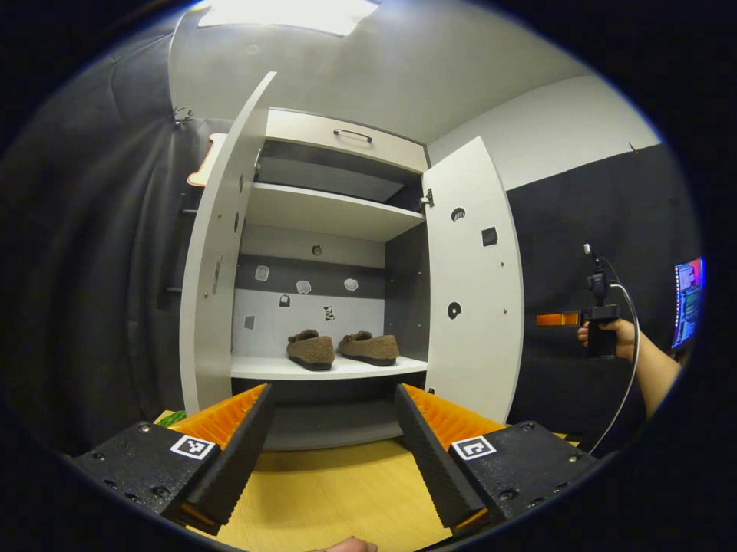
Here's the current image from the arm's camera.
Question: Relative to the camera, is point (462, 383) nearer than point (141, 313)? (yes/no)
Answer: Yes

Question: Straight-line distance, point (141, 313) to point (462, 383)? Tell me briefly.
Answer: Approximately 90.0 cm.

Question: depth check: point (298, 229) vs point (462, 412), which is farther
Tell me briefly.
Answer: Farther: point (298, 229)

Question: Determine whether point (143, 219) or point (261, 390) is closer to the camera. Tell me briefly.
Answer: Point (261, 390) is in front.

Question: Tell me if point (452, 113) is nearer to the camera than 58 cm. (yes/no)
Answer: No

Question: how far is point (261, 390) from point (143, 219) in real life
Tell me briefly.
Answer: Just about 84.2 cm.

